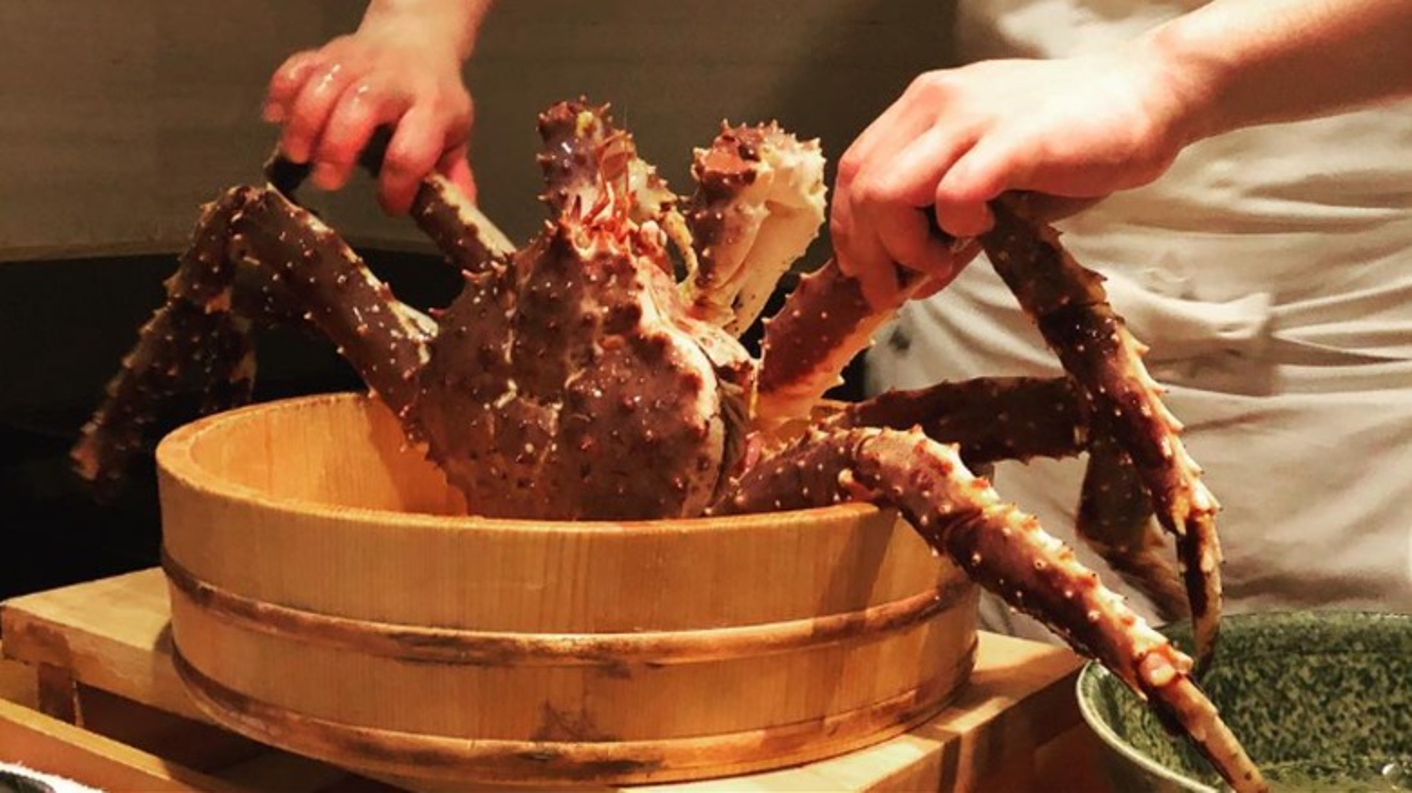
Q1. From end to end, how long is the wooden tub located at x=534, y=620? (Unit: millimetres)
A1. 410 millimetres

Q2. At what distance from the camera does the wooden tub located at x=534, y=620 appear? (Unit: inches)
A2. 46.5 inches

